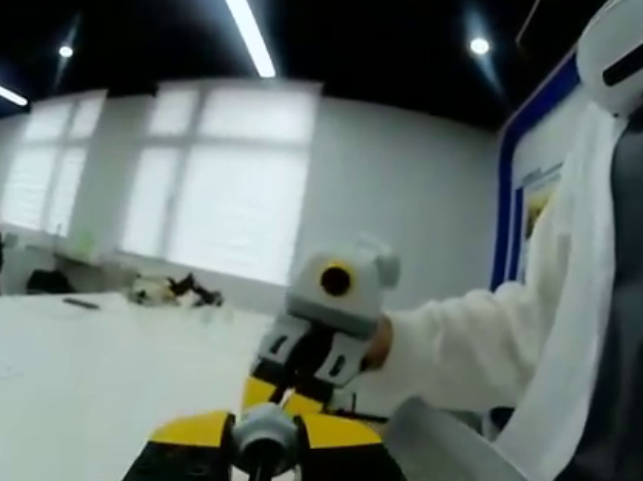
> Give the range difference of the spot at pixel (33, 119) relative to the spot at pixel (125, 415). Reply in plain English.
The range offset of the spot at pixel (33, 119) beyond the spot at pixel (125, 415) is 2.28 metres.
> Of the two, the spot at pixel (319, 284) and the spot at pixel (434, 182), which is closest to the camera? Reply in plain English.
Between the spot at pixel (319, 284) and the spot at pixel (434, 182), the one closer to the camera is the spot at pixel (319, 284).
> How far back from the lens is the spot at pixel (74, 235)? Reply in plain English.
The spot at pixel (74, 235) is at a depth of 2.55 metres.
> What is the depth value of the spot at pixel (159, 117)? Reply in plain English.
Looking through the camera, the spot at pixel (159, 117) is about 2.71 metres away.
